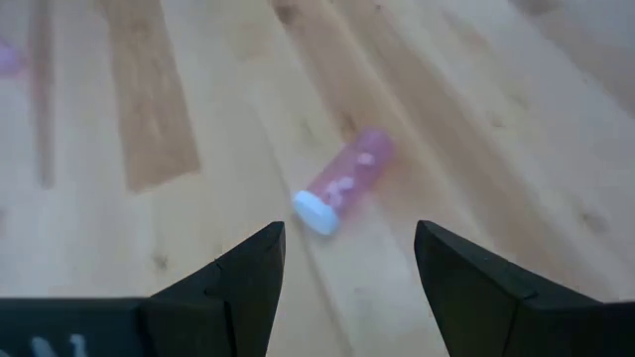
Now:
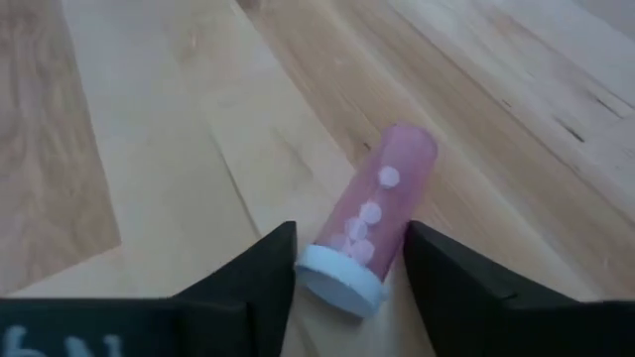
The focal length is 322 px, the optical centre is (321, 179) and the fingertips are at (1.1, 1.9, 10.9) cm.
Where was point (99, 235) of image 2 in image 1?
[189, 162]
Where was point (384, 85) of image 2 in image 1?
[372, 84]
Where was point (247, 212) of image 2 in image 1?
[274, 158]
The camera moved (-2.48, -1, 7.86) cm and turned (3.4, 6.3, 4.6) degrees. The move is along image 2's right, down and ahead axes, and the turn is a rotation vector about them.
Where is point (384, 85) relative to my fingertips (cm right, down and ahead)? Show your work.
Same point in image 1: (372, 84)
Lens distortion: small
Corrected for the turn = (372, 84) rotated by (-3.4, -6.3, -4.6) degrees = (329, 103)
Disparity in x = 329 - 384 = -55 px
Pixels from centre = 329 - 321 = 8 px
Depth = (focal length * move right - pixels from centre * move ahead) / disparity = (322 * (-2.48) - 8 * 7.86) / (-55) = (-798.56 - 62.88) / (-55) = -861.44 / (-55) = 15.7 cm
Right of the camera = (x - centre x) * depth / focal length = (384 - 321) * 15.7 / 322 = 3.1 cm
Down from the camera = (y - centre y) * depth / focal length = (85 - 179) * 15.7 / 322 = -4.6 cm
Offset = (right, down, depth) - fingertips = (3.1, -4.6, 15.7) - (1.1, 1.9, 10.9) = (2.0, -6.5, 4.8) cm
Between the fingers? no
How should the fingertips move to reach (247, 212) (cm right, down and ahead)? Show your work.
Same point in image 1: (274, 158)
Lens distortion: small
Corrected for the turn = (274, 158) rotated by (-3.4, -6.3, -4.6) degrees = (236, 182)
Disparity in y = 182 - 212 = -30 px
Pixels from centre = 182 - 179 = 3 px
Depth = (focal length * move down - pixels from centre * move ahead) / disparity = (322 * (-1) - 3 * 7.86) / (-30) = (-322 - 23.58) / (-30) = -345.58 / (-30) = 11.5 cm
Right of the camera = (x - centre x) * depth / focal length = (247 - 321) * 11.5 / 322 = -2.6 cm
Down from the camera = (y - centre y) * depth / focal length = (212 - 179) * 11.5 / 322 = 1.2 cm
Offset = (right, down, depth) - fingertips = (-2.6, 1.2, 11.5) - (1.1, 1.9, 10.9) = (-3.7, -0.7, 0.6) cm
Between the fingers? maybe
